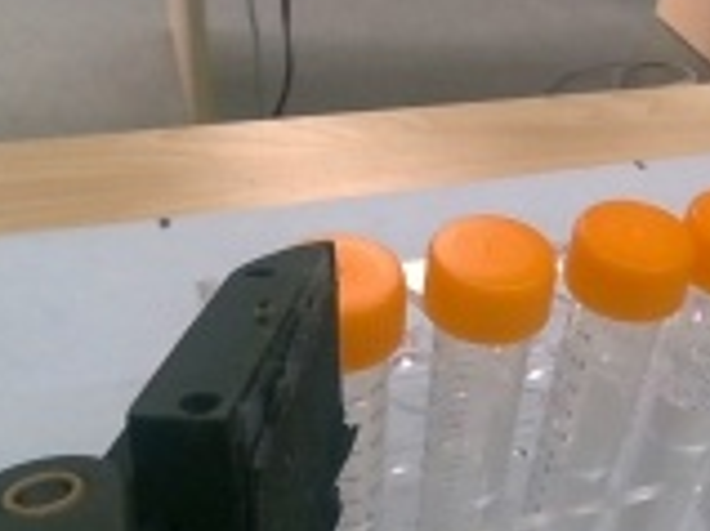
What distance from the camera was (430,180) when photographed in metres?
0.43

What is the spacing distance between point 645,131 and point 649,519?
317 mm

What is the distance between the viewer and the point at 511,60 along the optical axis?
209.4 centimetres

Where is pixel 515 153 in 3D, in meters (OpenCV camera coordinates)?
(0.077, -0.052, 0.453)

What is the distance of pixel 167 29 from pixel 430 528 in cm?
205.0

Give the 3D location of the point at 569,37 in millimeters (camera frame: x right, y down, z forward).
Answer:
(499, -525, 2215)

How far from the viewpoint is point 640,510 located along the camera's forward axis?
0.627 feet

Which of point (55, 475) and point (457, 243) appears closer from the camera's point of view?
point (55, 475)

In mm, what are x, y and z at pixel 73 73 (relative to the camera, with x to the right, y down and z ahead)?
(-523, -362, 1941)

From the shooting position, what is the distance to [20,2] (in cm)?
220.2

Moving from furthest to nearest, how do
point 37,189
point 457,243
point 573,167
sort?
point 573,167 > point 37,189 > point 457,243

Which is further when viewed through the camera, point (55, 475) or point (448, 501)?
point (448, 501)

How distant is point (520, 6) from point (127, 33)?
914 millimetres

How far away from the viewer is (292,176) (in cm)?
43.1

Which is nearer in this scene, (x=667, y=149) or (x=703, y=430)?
(x=703, y=430)

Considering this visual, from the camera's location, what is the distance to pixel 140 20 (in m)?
2.15

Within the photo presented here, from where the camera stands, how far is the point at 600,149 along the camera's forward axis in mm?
460

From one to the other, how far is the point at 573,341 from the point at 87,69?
1.91 metres

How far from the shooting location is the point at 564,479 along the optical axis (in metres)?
0.18

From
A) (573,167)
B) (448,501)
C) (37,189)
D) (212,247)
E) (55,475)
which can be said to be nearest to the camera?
(55,475)

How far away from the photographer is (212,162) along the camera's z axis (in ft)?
1.44

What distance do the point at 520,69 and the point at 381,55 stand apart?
0.971 feet

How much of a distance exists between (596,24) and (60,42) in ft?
3.90
